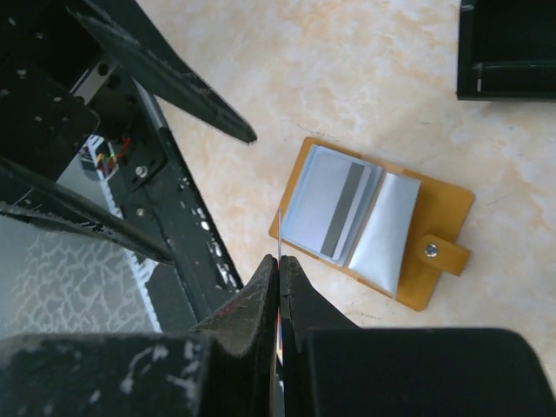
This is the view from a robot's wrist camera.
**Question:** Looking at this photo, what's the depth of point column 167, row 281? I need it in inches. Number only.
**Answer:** 17.2

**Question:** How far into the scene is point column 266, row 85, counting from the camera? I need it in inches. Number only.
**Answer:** 15.7

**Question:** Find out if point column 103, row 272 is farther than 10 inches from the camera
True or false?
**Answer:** true

